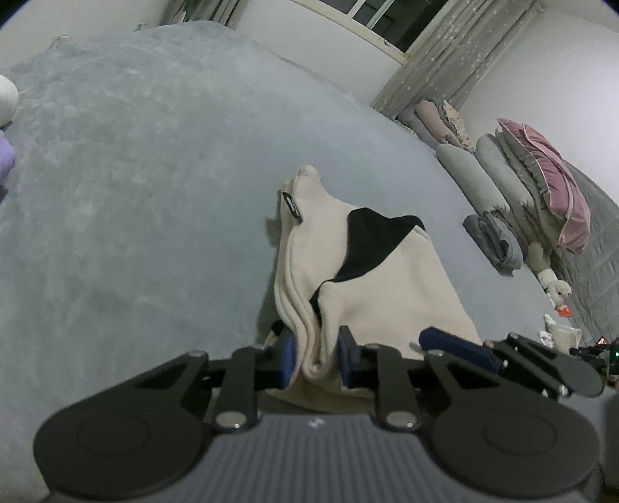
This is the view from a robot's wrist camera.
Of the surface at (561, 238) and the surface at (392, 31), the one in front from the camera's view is the surface at (561, 238).
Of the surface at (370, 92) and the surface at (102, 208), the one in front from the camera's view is the surface at (102, 208).
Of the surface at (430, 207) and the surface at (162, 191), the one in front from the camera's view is the surface at (162, 191).
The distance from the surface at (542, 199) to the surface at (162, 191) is 1.243m.
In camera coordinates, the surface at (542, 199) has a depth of 0.864m.
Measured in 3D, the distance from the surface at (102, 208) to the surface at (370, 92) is 2.654m.
